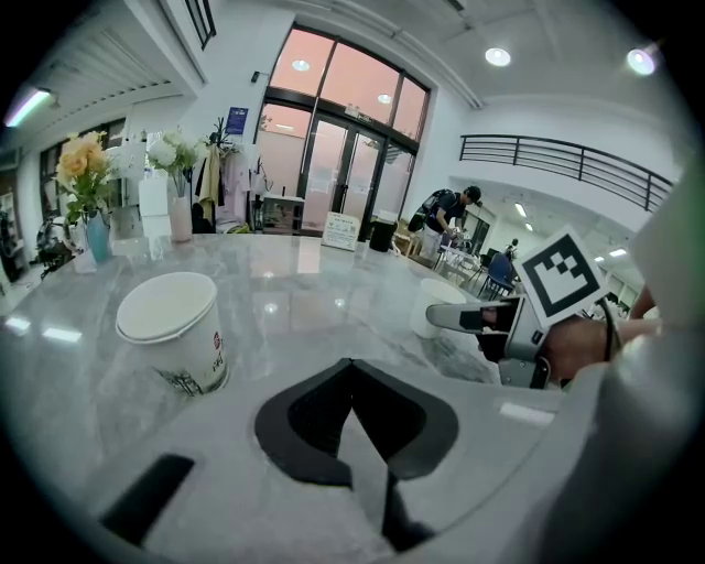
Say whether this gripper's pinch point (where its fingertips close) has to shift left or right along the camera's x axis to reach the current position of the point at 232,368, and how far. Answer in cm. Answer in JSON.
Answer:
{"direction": "left", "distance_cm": 12.4}

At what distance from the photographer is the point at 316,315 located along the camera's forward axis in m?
0.236

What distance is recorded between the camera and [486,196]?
13.408 ft

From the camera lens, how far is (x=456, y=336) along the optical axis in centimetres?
25.0

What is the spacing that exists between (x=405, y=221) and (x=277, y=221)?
2913 mm

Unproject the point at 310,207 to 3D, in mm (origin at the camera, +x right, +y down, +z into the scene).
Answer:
(-840, -1373, 3127)

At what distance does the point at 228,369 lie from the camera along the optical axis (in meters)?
0.126

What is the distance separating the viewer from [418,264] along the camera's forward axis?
23.84 inches

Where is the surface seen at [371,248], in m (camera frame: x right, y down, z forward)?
(0.078, -0.113, 0.661)

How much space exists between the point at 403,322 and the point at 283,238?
0.472 metres

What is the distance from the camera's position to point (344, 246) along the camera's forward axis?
0.557 metres

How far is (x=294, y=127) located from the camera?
2.282m

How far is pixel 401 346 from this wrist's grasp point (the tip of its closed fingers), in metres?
0.125

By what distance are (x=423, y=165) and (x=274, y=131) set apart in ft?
10.836

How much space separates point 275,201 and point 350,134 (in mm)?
2000

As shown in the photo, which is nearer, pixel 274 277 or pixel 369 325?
pixel 369 325

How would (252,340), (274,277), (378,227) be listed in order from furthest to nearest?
(378,227) → (274,277) → (252,340)

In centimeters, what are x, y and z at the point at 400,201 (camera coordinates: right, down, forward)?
(123.6, -194.4, 398.3)

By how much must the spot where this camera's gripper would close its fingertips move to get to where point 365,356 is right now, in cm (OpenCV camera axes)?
(0.7, 4.1, 7.6)

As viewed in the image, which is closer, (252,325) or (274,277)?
(252,325)

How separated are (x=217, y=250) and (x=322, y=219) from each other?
3221mm

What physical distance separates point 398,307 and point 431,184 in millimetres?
4657

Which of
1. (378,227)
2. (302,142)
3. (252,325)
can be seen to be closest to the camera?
(252,325)

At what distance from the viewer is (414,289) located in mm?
394

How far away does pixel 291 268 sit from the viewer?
0.355m

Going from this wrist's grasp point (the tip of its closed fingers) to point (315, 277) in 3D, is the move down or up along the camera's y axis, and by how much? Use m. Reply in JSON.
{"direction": "up", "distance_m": 0.052}

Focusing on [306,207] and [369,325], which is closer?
[369,325]
